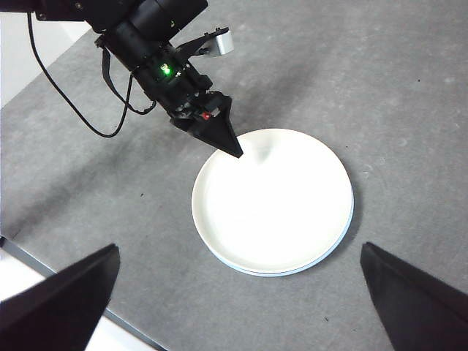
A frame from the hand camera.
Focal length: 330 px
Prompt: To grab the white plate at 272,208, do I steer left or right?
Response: Right.

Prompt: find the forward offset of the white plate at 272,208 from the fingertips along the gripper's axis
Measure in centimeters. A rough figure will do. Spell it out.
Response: Twenty-nine centimetres.

